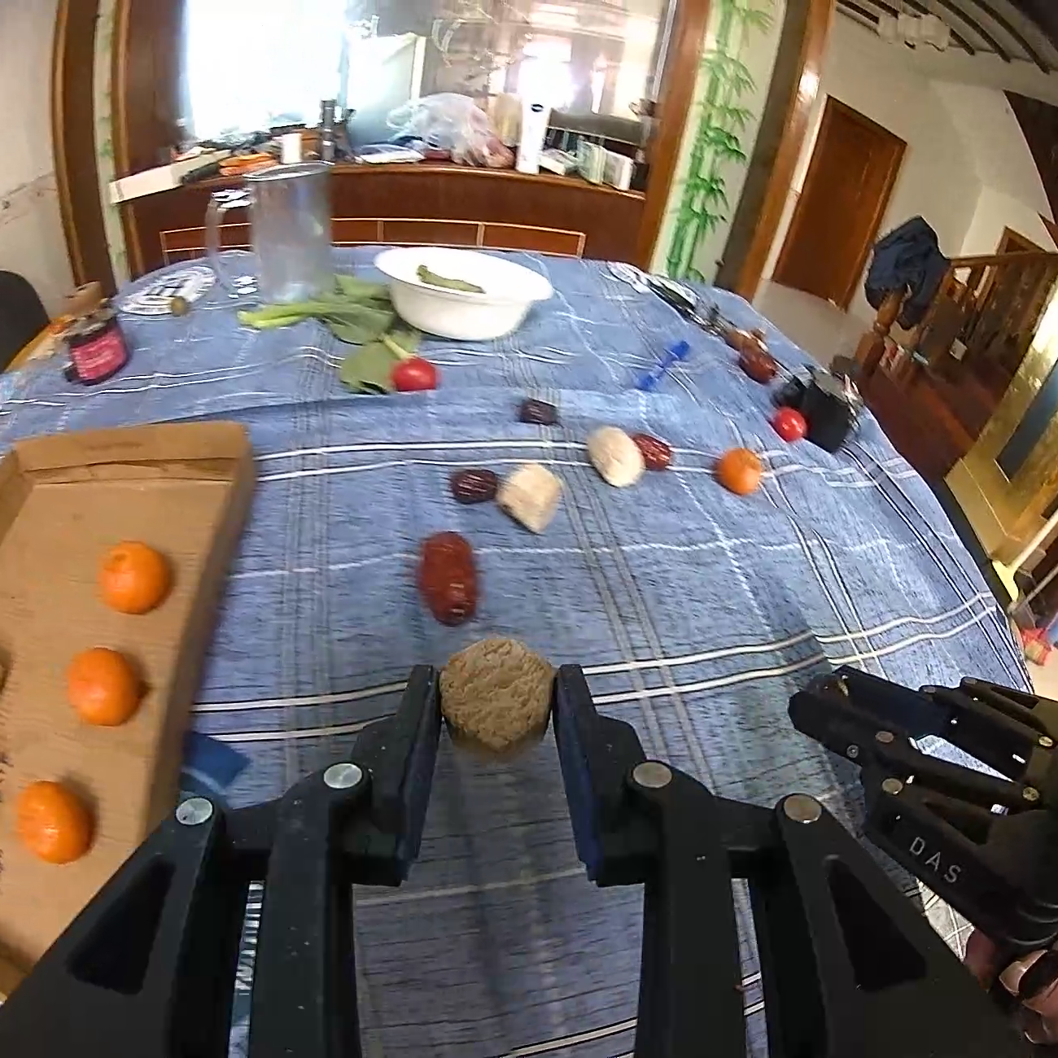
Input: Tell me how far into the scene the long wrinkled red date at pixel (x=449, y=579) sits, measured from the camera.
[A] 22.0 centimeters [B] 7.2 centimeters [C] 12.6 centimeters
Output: [A] 22.0 centimeters
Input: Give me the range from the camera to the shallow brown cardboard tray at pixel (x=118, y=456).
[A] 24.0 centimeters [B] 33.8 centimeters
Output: [A] 24.0 centimeters
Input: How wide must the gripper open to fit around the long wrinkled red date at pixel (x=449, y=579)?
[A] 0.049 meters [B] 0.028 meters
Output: [B] 0.028 meters
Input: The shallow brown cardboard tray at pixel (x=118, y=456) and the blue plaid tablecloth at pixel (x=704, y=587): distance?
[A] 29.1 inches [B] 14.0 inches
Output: [B] 14.0 inches
